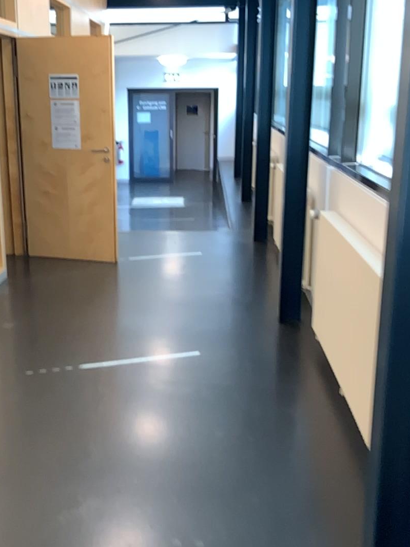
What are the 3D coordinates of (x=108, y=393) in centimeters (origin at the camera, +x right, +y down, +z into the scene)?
(-52, 64, 435)

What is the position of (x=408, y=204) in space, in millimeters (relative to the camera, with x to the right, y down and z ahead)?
(566, -190, 2353)

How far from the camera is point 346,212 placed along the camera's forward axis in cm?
450

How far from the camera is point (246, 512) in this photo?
124 inches

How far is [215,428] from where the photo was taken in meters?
3.95

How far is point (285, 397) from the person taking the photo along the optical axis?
4.38m

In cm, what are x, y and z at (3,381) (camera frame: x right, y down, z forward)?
(-112, 60, 451)

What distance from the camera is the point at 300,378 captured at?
15.3 feet

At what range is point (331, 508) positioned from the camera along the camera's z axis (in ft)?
10.5

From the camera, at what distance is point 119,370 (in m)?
4.68

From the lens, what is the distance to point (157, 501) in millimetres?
3225

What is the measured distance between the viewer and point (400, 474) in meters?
2.52
